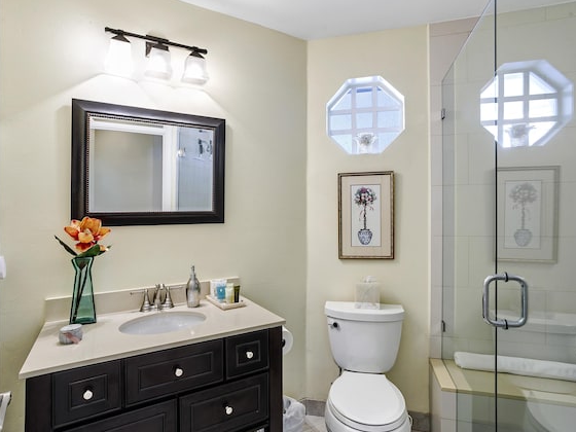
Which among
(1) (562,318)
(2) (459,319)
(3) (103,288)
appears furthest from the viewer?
(2) (459,319)

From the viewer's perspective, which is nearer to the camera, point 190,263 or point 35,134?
point 35,134

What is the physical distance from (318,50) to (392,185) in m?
1.04

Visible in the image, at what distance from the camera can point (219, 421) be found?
1.46 metres

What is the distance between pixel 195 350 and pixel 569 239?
1.53m

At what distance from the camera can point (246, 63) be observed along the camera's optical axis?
211 centimetres

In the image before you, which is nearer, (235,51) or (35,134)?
(35,134)

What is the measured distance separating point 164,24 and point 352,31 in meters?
1.17

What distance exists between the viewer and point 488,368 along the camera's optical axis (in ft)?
5.61

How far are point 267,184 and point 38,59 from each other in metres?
1.29

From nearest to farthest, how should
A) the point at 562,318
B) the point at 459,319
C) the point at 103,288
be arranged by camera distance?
1. the point at 562,318
2. the point at 103,288
3. the point at 459,319

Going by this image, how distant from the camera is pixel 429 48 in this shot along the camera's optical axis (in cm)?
219

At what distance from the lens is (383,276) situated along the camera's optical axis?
2.27 meters

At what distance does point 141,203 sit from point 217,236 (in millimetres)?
461

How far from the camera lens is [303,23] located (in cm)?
215

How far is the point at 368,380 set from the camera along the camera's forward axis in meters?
1.94

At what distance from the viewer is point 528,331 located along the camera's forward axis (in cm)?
147

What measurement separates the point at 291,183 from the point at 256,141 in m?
0.36

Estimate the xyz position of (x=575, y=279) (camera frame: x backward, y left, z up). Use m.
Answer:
(-1.33, -1.10, -0.24)

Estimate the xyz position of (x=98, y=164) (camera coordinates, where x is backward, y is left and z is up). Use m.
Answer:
(-1.66, 0.92, 0.25)

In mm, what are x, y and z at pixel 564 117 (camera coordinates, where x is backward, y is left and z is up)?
(-1358, -1077, 384)

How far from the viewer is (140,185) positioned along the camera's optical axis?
177 cm

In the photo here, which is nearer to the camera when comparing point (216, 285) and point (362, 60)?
point (216, 285)
